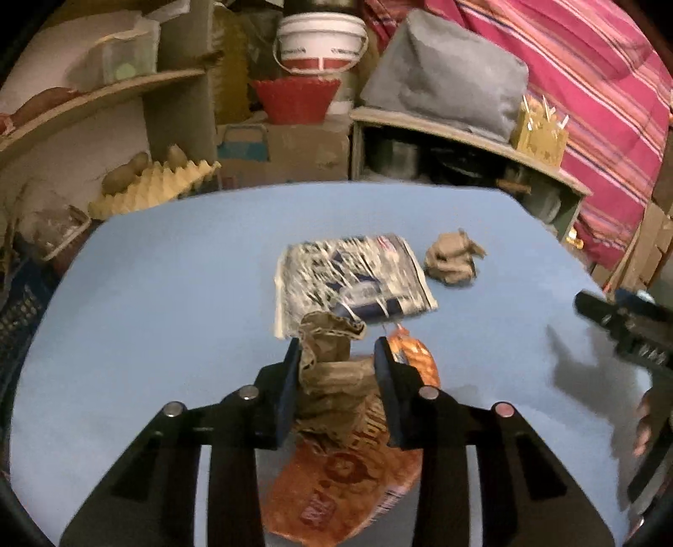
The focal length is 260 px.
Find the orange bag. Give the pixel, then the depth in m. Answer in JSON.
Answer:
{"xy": [349, 483], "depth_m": 0.097}

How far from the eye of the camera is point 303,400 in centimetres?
10.2

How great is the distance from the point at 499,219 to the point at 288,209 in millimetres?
293

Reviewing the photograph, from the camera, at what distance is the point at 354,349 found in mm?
168

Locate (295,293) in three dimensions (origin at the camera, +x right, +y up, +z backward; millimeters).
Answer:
(-30, -13, -188)

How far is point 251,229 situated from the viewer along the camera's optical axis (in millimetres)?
259

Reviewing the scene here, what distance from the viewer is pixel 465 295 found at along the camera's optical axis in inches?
8.26

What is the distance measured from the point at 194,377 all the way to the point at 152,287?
108 millimetres

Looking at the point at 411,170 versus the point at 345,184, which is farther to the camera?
the point at 411,170

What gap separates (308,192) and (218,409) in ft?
0.967

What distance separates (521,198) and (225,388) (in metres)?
0.978

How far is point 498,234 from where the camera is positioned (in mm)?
288

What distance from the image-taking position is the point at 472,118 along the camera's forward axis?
0.566 meters

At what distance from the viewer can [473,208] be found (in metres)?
0.331

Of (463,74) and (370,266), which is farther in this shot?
(463,74)

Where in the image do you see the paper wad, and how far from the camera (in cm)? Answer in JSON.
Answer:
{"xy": [329, 378], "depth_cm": 10.2}

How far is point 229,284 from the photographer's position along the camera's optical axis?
20.4 centimetres

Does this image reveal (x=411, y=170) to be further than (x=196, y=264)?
Yes

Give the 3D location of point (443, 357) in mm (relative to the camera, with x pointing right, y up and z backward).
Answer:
(75, -57, -166)
